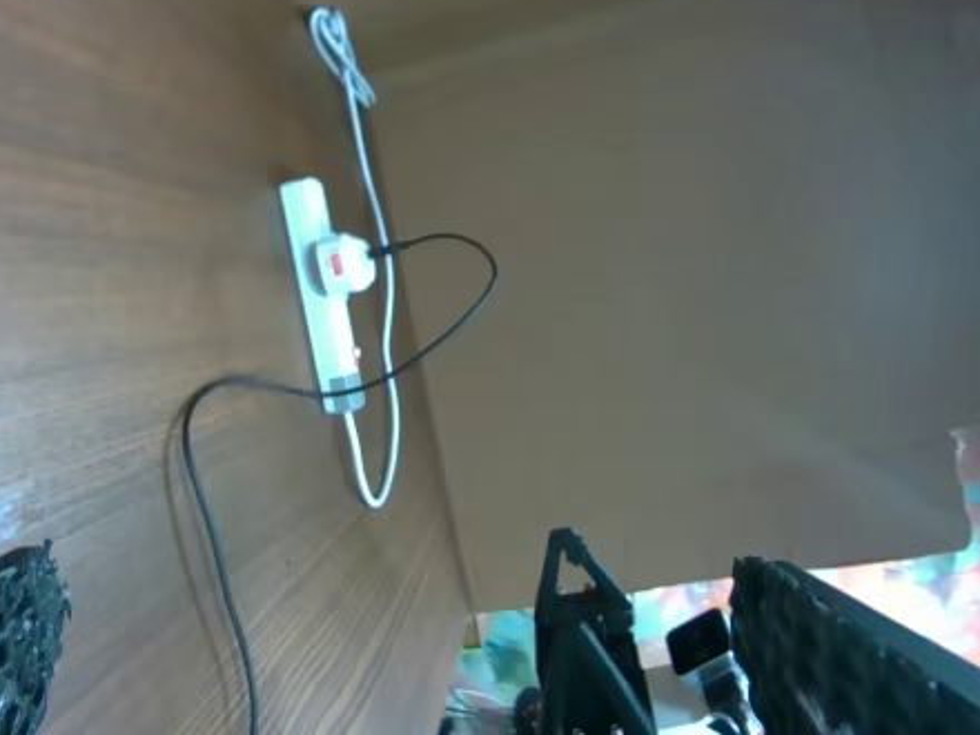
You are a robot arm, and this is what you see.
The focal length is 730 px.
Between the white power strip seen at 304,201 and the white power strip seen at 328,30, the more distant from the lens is the white power strip seen at 328,30.
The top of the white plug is 5.7 cm above the tabletop.
